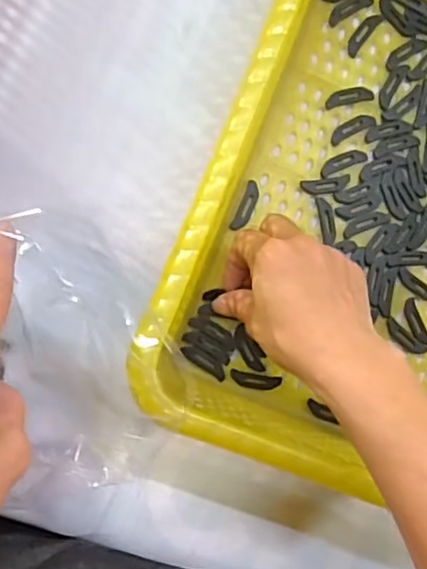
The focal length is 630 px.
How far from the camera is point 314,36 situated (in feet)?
1.451

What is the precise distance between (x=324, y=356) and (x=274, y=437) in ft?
0.202

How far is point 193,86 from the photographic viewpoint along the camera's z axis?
1.421ft

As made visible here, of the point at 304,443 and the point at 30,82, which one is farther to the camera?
the point at 30,82

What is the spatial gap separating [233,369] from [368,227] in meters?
0.138

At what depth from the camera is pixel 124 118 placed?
425mm

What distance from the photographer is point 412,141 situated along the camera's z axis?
447 millimetres

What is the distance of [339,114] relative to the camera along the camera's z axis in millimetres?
442

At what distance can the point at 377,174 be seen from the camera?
0.442 metres

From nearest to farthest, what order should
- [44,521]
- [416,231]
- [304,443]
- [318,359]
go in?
[318,359]
[304,443]
[44,521]
[416,231]

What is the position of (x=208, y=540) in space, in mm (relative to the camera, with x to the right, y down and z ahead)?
(-4, 173, 413)

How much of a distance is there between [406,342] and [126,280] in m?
0.200

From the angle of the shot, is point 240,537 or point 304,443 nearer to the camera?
point 304,443

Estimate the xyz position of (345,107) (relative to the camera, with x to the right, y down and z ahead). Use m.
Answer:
(0.092, -0.124, 0.443)

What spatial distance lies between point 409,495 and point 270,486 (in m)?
0.158

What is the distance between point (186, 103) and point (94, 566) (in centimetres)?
30.3

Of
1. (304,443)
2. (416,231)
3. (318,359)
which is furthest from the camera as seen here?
(416,231)

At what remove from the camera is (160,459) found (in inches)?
16.31

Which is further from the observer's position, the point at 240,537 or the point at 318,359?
the point at 240,537

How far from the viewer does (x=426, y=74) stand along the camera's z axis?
17.76 inches

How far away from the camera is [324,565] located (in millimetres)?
426

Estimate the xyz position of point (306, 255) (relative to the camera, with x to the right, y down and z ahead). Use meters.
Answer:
(0.053, -0.016, 0.353)

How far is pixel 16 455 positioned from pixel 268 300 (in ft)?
0.520
